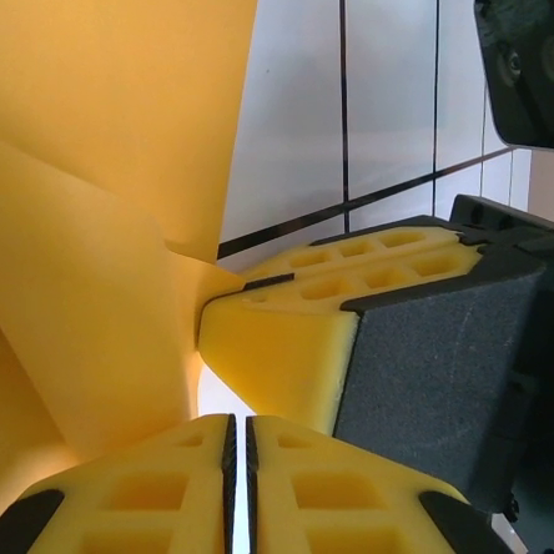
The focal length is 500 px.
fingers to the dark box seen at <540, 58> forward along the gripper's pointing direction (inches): 2.0
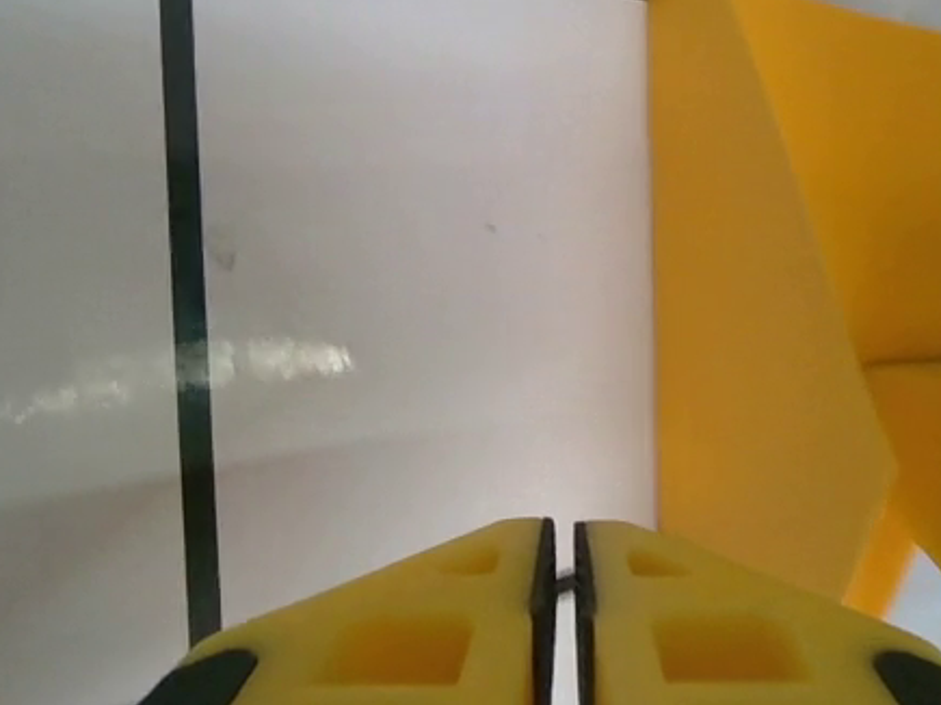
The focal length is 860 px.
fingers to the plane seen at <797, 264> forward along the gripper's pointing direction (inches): 1.7
